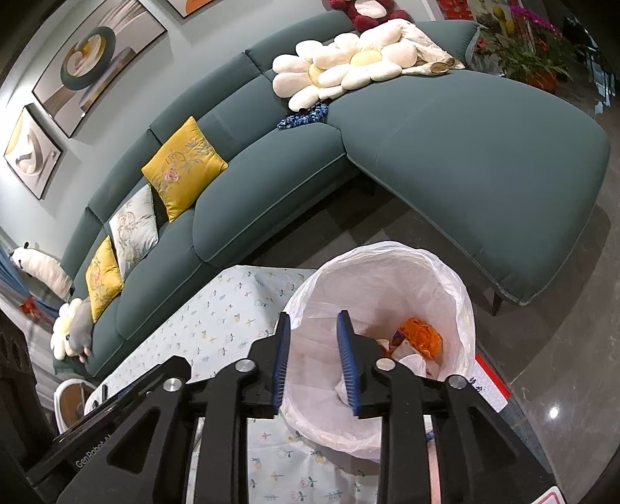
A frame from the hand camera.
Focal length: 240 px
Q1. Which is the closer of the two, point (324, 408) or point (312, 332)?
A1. Point (324, 408).

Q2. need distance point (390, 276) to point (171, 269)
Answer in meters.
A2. Roughly 0.878 meters.

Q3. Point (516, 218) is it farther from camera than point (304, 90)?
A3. No.

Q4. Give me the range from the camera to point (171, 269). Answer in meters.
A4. Roughly 0.878 meters.

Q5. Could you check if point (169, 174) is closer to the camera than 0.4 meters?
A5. No.

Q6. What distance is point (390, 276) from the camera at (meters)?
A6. Roughly 0.345 meters.

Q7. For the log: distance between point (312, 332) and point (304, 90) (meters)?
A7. Roughly 1.197 meters.

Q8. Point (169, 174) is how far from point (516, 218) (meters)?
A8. Roughly 1.349 meters.

